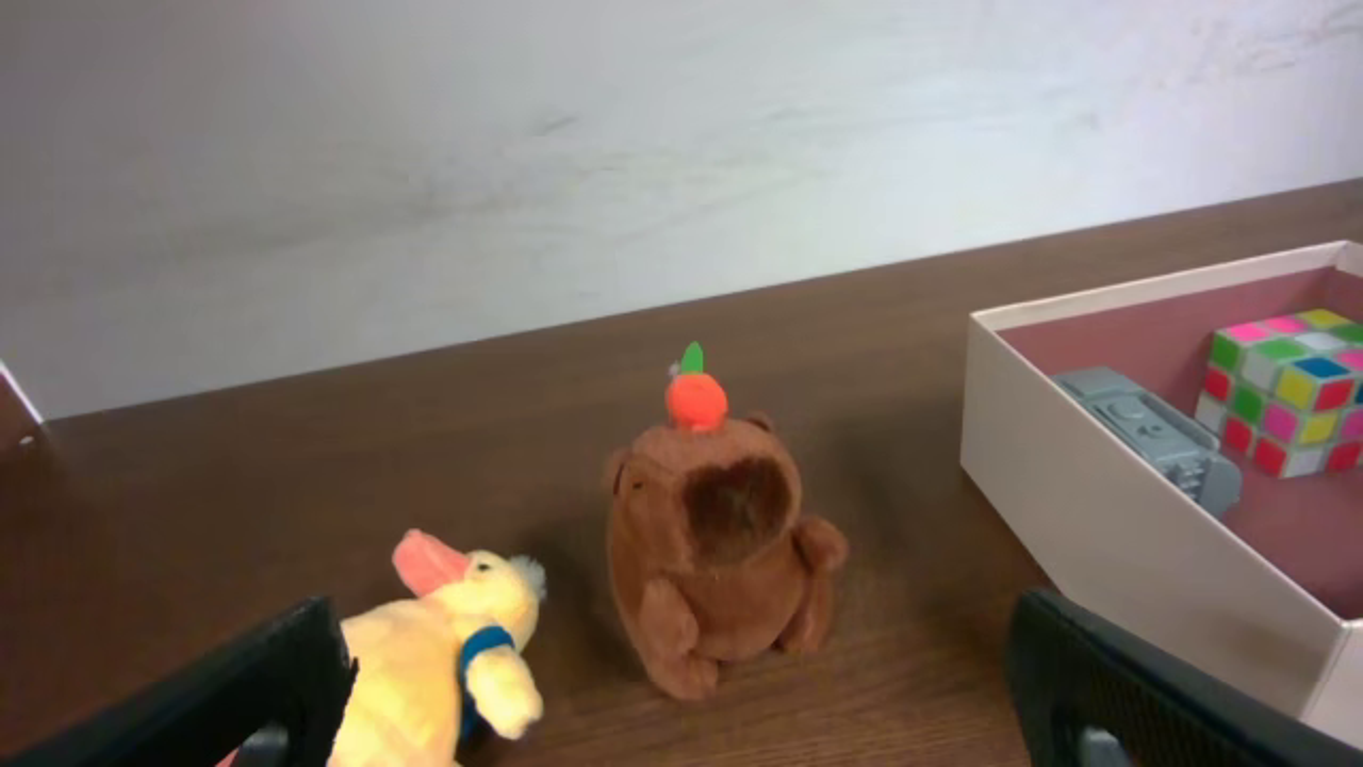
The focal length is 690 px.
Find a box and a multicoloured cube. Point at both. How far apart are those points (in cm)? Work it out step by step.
Box: pixel (1176, 574), depth ≈ 21.8 cm
Multicoloured cube: pixel (1281, 403), depth ≈ 31.7 cm
Gap in the image plane ≈ 13.1 cm
Depth gap = 31.7 − 21.8 = 9.9 cm
Straight-line distance = √(gap in the image plane² + depth gap²) = √(13.1² + 9.9²) = 16.4 cm
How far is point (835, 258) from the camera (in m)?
0.627
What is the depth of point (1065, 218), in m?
0.629
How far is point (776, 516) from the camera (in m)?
0.251
